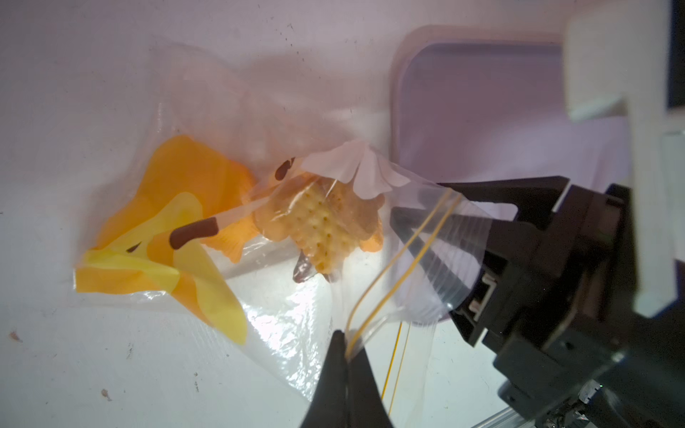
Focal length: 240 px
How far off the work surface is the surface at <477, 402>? 0.0 in
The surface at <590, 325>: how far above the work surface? 5.2 in
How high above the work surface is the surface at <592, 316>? 5.1 in
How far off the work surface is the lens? 6.8 in
